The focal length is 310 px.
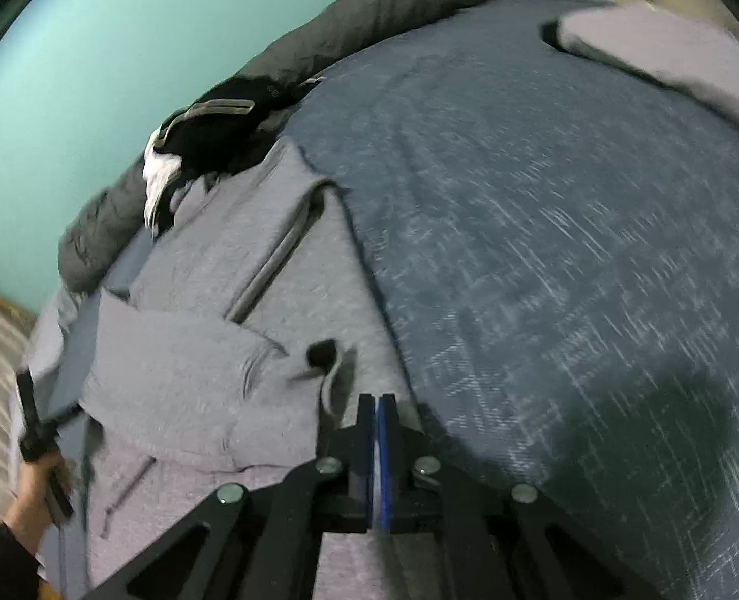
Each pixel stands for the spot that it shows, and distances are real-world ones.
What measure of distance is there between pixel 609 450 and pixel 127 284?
0.775m

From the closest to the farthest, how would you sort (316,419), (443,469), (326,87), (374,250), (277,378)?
(443,469) < (316,419) < (277,378) < (374,250) < (326,87)

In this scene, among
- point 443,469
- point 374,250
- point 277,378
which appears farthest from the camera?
point 374,250

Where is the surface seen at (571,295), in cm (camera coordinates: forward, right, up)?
(11.4, 8.6, 0.3)

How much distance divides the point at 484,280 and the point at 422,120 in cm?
22.2

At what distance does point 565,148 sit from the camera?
16.5cm

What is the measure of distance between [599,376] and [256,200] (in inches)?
12.95

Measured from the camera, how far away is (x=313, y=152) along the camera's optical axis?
362mm

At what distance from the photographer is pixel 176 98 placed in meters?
0.851

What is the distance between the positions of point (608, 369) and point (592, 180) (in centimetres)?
11.7

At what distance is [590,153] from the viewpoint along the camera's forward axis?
0.491 feet

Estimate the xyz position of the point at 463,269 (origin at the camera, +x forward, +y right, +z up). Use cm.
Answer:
(16.1, 5.0, 1.7)

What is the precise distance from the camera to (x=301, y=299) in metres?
0.210

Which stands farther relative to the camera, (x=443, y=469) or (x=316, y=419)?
(x=316, y=419)

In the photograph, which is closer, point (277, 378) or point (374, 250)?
point (277, 378)

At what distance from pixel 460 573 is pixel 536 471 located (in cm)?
6.2

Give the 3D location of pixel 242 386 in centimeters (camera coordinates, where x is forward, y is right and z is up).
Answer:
(17.2, -7.7, -5.1)

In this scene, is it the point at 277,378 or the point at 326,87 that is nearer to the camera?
the point at 277,378

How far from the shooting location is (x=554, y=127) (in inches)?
7.17

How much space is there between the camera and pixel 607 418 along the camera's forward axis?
0.080 m

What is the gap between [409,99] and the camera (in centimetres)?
33.1

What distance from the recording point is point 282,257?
242mm

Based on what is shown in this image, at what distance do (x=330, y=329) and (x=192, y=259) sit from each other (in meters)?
0.253
